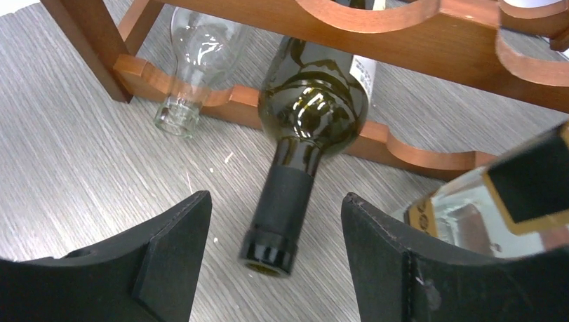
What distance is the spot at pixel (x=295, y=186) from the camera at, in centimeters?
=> 16.5
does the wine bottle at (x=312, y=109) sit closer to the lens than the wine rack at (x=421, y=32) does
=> no
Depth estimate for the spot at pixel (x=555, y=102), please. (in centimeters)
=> 15.3
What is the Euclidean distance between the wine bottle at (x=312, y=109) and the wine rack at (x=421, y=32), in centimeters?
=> 6.9
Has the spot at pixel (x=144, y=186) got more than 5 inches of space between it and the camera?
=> yes
